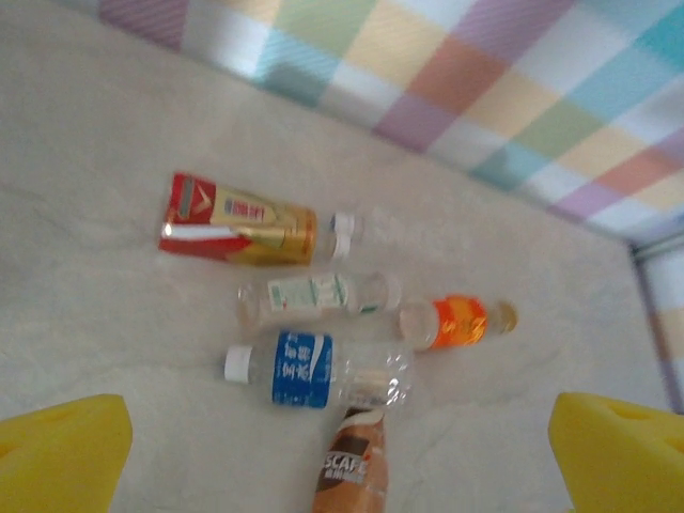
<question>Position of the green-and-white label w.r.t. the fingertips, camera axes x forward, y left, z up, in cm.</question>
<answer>(29.0, 1.3, 0.5)</answer>
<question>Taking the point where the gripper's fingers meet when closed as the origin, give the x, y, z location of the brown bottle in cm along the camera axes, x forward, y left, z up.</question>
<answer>(24.1, -1.3, -14.1)</answer>
